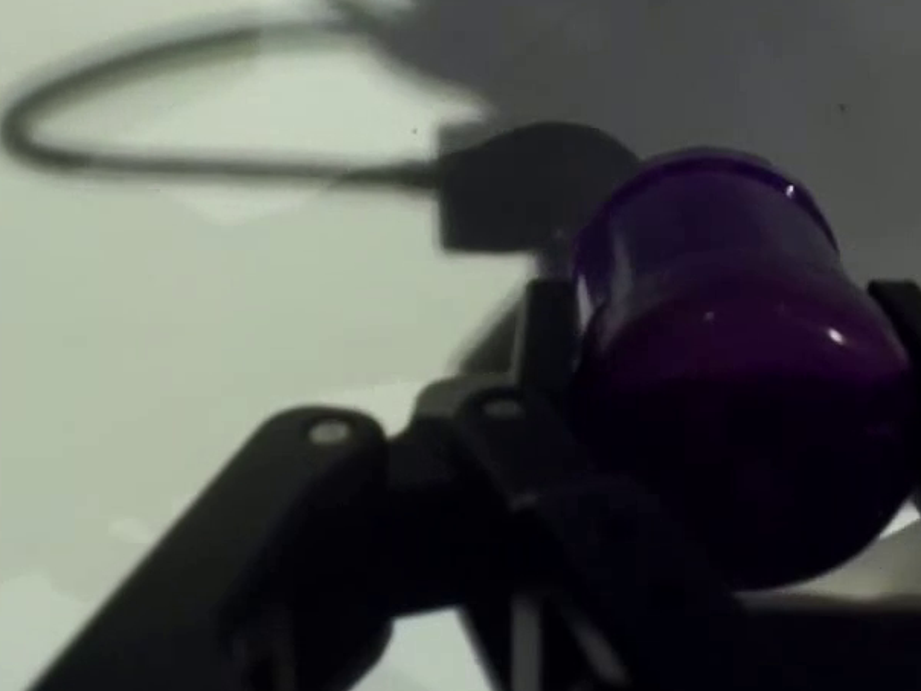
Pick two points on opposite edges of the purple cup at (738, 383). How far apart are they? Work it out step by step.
Physical size ≈ 6.4 cm
Opposite edges: (615, 189), (849, 557)
Size in the image = √((849 - 615)² + (557 - 189)²) = 436 px
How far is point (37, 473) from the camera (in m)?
0.257
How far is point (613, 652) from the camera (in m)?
0.082
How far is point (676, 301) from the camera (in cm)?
13.8
